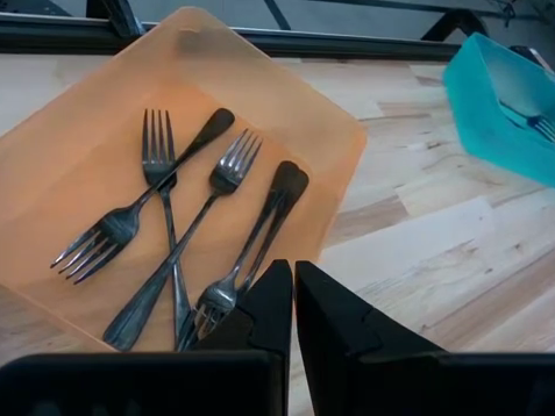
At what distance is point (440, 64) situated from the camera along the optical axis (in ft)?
1.999

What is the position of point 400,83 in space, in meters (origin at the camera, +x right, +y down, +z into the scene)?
(0.169, -0.172, 0.529)

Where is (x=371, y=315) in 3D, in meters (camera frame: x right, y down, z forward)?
(0.018, 0.020, 0.072)

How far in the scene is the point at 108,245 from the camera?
25.1cm

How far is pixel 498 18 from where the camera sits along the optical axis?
3.437m

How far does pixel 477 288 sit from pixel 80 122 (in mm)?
402

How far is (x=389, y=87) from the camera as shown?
51.0 cm

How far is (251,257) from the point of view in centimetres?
30.0

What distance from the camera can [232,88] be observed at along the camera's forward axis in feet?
1.130

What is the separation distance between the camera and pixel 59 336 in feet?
0.713

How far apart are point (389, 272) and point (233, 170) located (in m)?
0.173

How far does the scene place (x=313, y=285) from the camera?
0.087 m

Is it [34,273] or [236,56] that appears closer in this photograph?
[34,273]

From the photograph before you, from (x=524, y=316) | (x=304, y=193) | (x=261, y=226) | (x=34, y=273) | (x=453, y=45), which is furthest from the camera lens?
(x=453, y=45)

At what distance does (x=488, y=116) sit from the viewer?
487 millimetres

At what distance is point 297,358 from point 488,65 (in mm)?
547

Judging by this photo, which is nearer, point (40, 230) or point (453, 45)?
point (40, 230)

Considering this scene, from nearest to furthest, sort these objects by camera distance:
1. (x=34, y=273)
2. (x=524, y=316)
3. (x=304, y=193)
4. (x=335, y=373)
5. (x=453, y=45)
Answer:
1. (x=335, y=373)
2. (x=34, y=273)
3. (x=304, y=193)
4. (x=524, y=316)
5. (x=453, y=45)

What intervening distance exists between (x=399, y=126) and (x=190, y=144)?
28.0 centimetres

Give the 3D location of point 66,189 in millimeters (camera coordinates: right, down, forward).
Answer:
(-150, -13, 259)

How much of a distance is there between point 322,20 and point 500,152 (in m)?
1.928

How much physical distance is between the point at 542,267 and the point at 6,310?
1.796ft

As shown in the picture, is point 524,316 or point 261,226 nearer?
point 261,226
